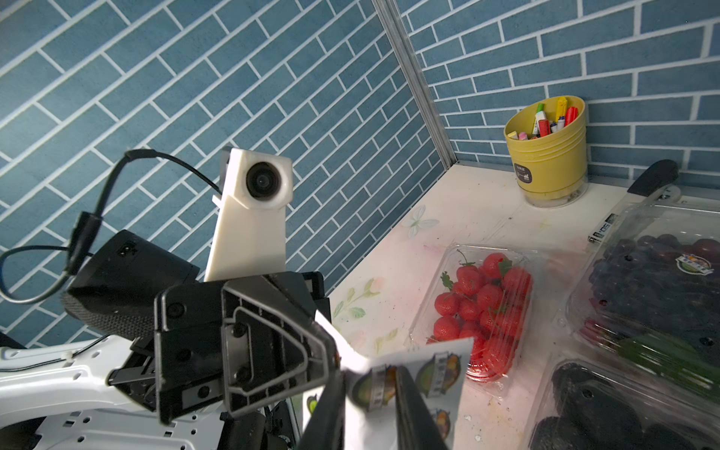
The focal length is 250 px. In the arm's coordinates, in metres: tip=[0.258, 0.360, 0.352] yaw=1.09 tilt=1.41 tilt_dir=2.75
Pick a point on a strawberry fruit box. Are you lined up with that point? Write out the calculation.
Strawberry fruit box: at (476, 303)
Where the gripper would land if it went straight down: (365, 377)
Gap right in the picture ≈ 0.036 m
Gap up in the picture ≈ 0.213 m
Picture right, in the arm's axes = (cos(yaw), sin(yaw)) = (cos(1.09), sin(1.09)) = (0.462, 0.887)
Picture up, in the arm's axes = (-sin(yaw), cos(yaw)) = (-0.887, 0.462)
Move = gap right · picture right + gap up · picture up = 0.036 · (0.462, 0.887) + 0.213 · (-0.887, 0.462) = (-0.172, 0.130) m
Goal = tip + move = (0.258, 0.360) + (-0.172, 0.130) = (0.086, 0.490) m
Length of the move = √((-0.172)² + 0.130²) = 0.216 m
Lined up (within 0.02 m)? 0.216 ≥ 0.02, so no
